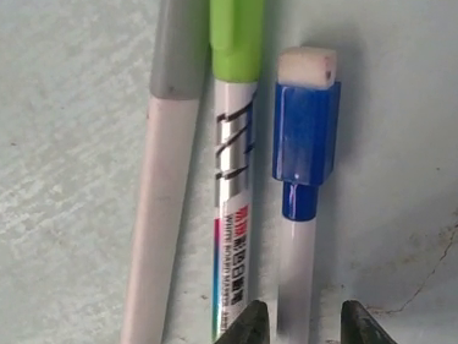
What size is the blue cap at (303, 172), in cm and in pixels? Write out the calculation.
Physical size ≈ 3.2 cm
Edge pixels: (301, 221), (308, 89)
Apparent size = √((308 − 301)² + (221 − 89)²) = 132 px
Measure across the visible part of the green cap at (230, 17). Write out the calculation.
Physical size ≈ 1.1 cm
Edge pixels: (211, 17), (261, 17)
Apparent size = 261 − 211 = 50 px
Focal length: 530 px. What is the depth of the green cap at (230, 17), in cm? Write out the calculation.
Depth = focal length × physical size / apparent size = 530 × 1.1 / 50 = 11.7 cm
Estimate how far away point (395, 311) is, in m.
0.149
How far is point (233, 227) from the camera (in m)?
0.137
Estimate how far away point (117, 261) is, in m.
0.165
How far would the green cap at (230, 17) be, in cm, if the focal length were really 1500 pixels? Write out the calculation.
Depth = focal length × physical size / apparent size = 1500 × 1.1 / 50 = 33.0 cm
